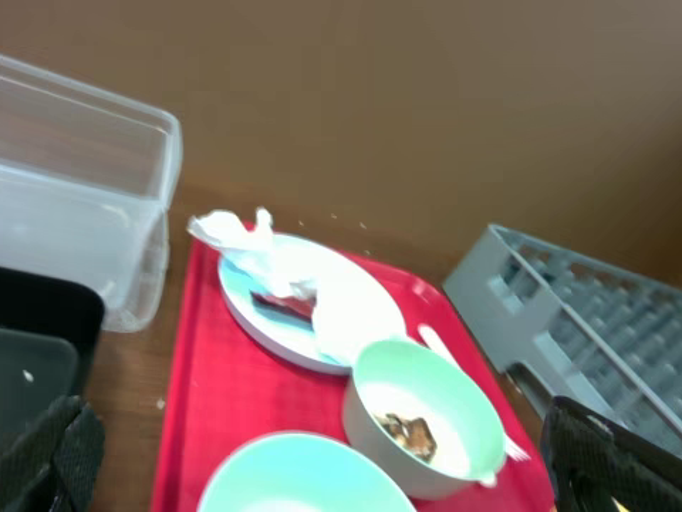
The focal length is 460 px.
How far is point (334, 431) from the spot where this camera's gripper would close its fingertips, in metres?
0.250

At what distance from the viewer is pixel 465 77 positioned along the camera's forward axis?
0.602 meters

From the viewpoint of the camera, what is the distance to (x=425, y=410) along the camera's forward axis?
37.1 cm

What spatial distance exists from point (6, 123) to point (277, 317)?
10.98 inches

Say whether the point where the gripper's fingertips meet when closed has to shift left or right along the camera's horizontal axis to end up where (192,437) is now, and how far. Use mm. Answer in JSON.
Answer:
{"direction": "left", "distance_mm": 85}

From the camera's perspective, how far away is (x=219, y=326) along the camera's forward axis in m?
0.364

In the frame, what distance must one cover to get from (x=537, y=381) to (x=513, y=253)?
142 mm

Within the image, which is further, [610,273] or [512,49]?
[610,273]

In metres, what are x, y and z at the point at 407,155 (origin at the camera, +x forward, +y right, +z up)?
(0.640, 0.090, 0.138)

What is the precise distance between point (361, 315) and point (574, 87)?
18.38 inches

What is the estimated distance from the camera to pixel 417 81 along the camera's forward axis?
0.587m

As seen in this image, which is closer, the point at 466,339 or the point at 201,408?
the point at 201,408

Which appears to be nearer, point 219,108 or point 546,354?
point 546,354

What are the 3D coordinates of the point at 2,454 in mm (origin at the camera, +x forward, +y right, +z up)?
(66, -51, -30)

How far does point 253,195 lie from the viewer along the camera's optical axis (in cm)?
59.1

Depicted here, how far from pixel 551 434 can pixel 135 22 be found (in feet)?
1.746

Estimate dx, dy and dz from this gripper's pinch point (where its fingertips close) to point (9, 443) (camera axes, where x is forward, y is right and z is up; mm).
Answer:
(-26, -47, 5)

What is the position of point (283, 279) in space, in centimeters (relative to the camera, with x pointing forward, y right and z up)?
(42.9, -5.4, -2.2)

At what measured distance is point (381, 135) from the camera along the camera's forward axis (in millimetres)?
614

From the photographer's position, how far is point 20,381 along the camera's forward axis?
25.1cm

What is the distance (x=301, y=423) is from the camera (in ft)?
1.051

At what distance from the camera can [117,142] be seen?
15.75 inches

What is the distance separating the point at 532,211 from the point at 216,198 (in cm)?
50.3

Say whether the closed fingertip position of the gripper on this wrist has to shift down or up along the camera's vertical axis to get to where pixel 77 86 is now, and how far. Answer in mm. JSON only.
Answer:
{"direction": "up", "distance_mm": 175}

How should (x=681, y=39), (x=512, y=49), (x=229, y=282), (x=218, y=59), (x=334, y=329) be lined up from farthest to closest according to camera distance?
(x=681, y=39) → (x=512, y=49) → (x=218, y=59) → (x=334, y=329) → (x=229, y=282)

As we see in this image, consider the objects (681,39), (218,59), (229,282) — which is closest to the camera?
(229,282)

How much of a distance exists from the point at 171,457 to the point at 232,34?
434 mm
